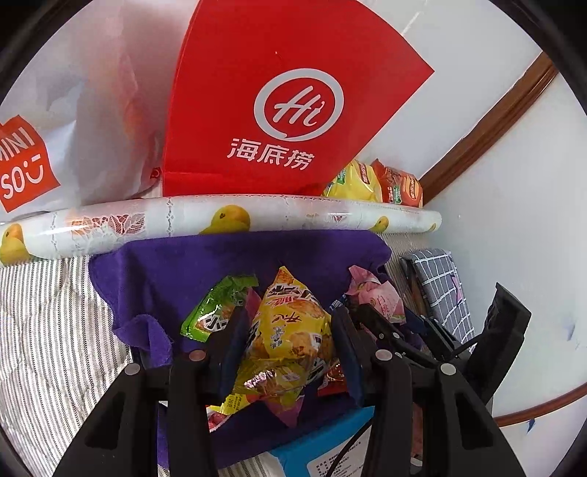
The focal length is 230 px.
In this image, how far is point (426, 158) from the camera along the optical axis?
51.3cm

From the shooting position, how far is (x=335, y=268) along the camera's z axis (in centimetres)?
30.3

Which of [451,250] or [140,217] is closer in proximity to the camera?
[140,217]

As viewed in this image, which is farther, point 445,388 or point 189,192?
point 189,192

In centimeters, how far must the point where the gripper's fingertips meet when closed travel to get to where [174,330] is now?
12.4

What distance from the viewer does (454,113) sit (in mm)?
358

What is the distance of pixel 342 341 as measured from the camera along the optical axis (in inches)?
3.58

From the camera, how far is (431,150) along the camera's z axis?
0.487 meters

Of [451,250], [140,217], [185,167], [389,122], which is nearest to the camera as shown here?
[140,217]

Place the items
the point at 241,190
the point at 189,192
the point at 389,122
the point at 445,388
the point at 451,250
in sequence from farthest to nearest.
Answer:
the point at 451,250 → the point at 389,122 → the point at 241,190 → the point at 189,192 → the point at 445,388

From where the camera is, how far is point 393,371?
0.208ft

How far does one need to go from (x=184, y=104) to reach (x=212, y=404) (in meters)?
0.198

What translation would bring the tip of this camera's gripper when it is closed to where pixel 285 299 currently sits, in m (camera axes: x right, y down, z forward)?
(-0.002, -0.011, -0.012)

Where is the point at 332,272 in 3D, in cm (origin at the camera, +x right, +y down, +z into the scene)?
(5.8, 2.4, 30.0)

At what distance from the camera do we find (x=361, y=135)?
22.6 cm

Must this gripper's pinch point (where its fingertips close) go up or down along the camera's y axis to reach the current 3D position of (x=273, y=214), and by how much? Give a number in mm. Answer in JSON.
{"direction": "up", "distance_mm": 77}

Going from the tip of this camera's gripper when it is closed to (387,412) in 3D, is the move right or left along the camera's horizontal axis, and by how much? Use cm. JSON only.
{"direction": "right", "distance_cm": 2.7}

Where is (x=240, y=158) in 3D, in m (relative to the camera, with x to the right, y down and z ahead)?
(-0.052, -0.102, 0.218)

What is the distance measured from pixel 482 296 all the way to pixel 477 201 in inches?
11.32

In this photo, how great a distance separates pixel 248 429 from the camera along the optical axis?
0.165m

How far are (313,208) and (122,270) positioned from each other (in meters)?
0.214

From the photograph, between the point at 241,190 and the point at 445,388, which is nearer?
the point at 445,388

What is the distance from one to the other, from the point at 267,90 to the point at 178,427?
0.211m

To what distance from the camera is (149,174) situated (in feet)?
0.726

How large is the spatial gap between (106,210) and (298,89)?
197 mm

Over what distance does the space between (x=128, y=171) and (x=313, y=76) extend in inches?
7.78

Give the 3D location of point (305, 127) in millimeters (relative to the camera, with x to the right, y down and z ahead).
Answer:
(15, -126, 198)
